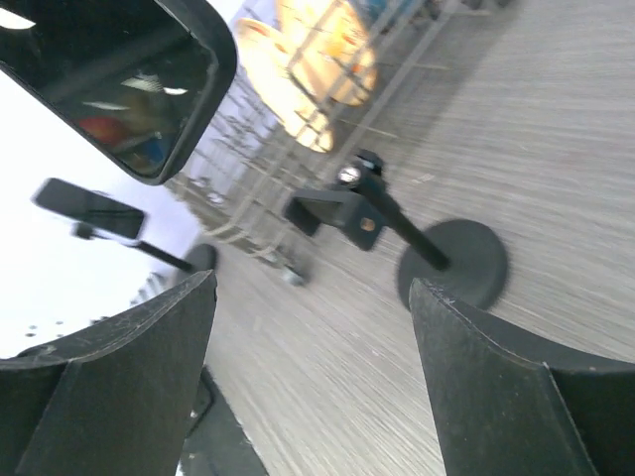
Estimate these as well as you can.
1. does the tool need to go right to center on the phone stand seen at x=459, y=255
yep
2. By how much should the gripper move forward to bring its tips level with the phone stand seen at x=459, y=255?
145 mm
